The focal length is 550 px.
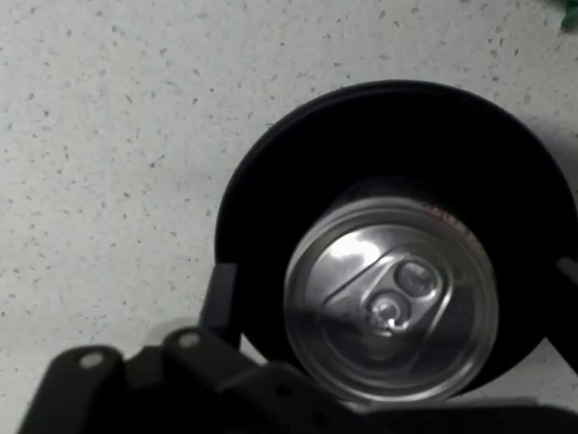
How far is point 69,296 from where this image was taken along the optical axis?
11.10 inches

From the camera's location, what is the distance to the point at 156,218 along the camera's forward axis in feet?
0.854

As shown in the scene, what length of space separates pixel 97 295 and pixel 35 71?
0.367 feet

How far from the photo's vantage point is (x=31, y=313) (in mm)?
288

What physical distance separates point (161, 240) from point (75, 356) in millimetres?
159

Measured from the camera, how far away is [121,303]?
0.921ft

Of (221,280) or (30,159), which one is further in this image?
(30,159)

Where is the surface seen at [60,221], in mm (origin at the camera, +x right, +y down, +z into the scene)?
(-111, 2, 266)

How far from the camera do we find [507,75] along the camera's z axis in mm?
220

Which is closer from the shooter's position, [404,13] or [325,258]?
[325,258]

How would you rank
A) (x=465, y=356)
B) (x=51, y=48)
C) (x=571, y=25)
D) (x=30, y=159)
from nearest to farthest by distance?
1. (x=465, y=356)
2. (x=571, y=25)
3. (x=51, y=48)
4. (x=30, y=159)

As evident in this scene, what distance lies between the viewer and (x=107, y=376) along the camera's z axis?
10.1 cm

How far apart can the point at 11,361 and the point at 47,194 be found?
0.350 ft

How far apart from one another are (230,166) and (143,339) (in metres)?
0.108

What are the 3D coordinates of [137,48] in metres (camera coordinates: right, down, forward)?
(-0.063, -0.070, 0.230)

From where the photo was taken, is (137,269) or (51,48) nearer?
(51,48)

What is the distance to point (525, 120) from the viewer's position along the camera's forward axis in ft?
0.741

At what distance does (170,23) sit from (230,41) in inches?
1.01

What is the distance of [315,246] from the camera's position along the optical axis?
5.81 inches

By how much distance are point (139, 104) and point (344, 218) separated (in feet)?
0.436

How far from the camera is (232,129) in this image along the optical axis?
0.787 feet

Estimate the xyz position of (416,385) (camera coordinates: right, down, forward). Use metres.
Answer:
(0.033, 0.044, 0.144)

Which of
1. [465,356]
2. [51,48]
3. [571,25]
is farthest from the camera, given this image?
[51,48]
